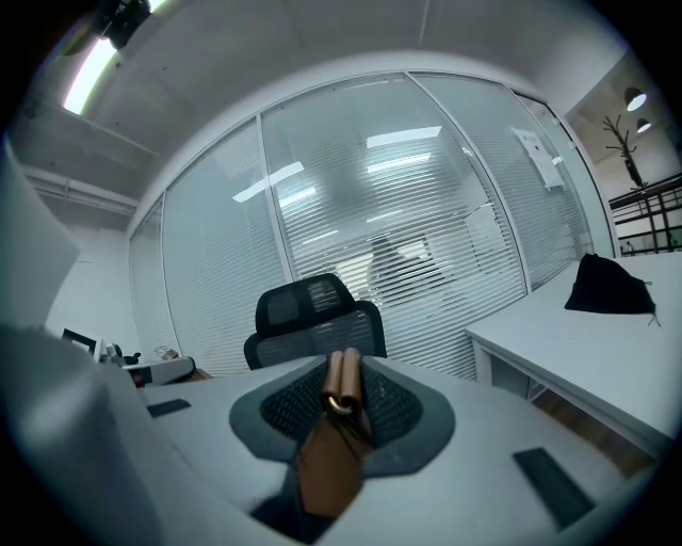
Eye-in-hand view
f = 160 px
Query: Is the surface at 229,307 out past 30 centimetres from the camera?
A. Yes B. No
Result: A.
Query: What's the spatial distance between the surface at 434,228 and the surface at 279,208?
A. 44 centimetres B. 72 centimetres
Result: B.
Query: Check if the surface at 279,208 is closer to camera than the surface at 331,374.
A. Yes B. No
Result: B.
